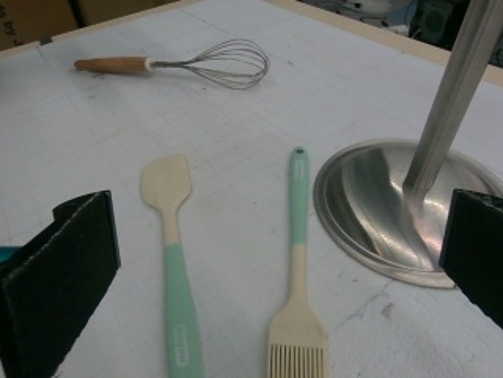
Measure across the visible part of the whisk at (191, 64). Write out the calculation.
Actual size ≈ 26.4 cm
Edges: (74, 64), (268, 64)
Size in the image = 268 - 74 = 194 px
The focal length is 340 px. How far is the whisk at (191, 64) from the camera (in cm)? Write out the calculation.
Depth = focal length × actual size / size in the image = 340 × 26.4 / 194 = 46.3 cm
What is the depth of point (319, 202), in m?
0.262
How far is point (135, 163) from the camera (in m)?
0.317
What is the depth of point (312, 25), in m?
0.522
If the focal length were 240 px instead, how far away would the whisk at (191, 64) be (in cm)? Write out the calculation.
Depth = focal length × actual size / size in the image = 240 × 26.4 / 194 = 32.7 cm
